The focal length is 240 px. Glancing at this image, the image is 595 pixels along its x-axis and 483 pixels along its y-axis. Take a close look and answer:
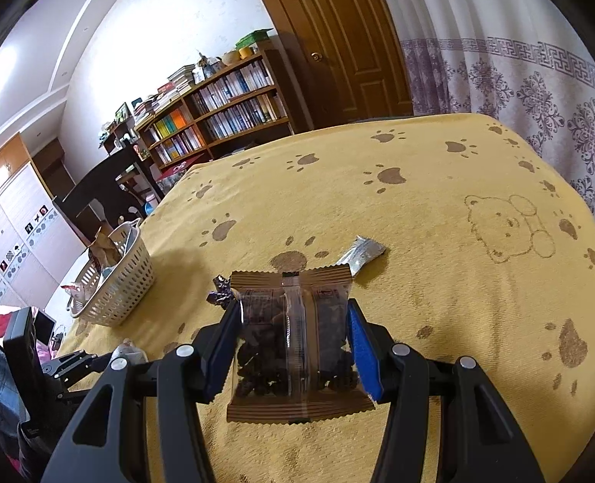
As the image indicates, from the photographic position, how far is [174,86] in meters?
1.429

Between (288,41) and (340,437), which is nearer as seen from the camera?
(340,437)

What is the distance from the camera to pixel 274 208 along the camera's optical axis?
1.067ft

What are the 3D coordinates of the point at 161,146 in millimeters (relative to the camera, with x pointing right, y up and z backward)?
(-1417, 995, -2026)

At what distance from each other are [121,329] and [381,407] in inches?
12.97

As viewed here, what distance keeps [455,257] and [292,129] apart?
1.598 meters

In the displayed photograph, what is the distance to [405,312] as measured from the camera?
16.2cm

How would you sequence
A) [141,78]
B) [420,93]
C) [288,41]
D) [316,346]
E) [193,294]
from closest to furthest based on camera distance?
[316,346]
[193,294]
[420,93]
[288,41]
[141,78]

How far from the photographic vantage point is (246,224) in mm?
320

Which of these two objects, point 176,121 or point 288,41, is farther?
point 176,121

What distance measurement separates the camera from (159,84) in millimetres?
1647

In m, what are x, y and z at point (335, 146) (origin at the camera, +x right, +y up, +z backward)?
(0.070, 0.176, -0.410)

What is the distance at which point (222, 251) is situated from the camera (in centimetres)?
29.7

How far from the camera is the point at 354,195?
28.7 centimetres

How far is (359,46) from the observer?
113.3 cm

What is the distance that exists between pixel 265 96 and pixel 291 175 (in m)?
1.403

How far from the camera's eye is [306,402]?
82 mm

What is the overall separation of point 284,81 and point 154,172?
169.5 centimetres

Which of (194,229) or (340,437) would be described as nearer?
(340,437)

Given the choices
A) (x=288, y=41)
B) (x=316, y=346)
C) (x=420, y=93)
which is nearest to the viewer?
(x=316, y=346)

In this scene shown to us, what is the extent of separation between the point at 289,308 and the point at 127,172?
10.339 ft

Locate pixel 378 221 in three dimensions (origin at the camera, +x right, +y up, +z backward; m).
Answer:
(0.086, 0.021, -0.240)

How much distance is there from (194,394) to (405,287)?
170mm
